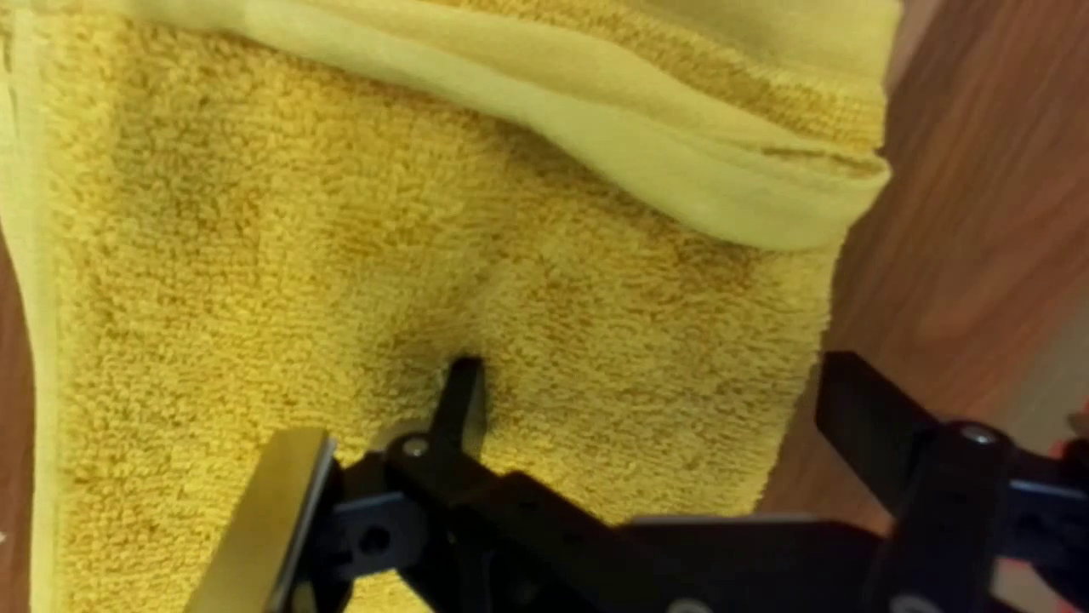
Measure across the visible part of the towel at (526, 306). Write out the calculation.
Physical size: about 18.5 cm
Edge pixels: (25, 306), (829, 306)
Size in the image = 829 - 25 = 804 px
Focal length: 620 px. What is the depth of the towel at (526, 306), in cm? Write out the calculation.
Distance from the camera = focal length * physical size / size in the image = 620 * 18.5 / 804 = 14.3 cm
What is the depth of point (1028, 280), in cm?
18.0
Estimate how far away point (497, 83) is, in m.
0.126
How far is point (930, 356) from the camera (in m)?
0.188
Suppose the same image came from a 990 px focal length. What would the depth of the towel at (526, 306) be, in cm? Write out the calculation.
Distance from the camera = focal length * physical size / size in the image = 990 * 18.5 / 804 = 22.8 cm
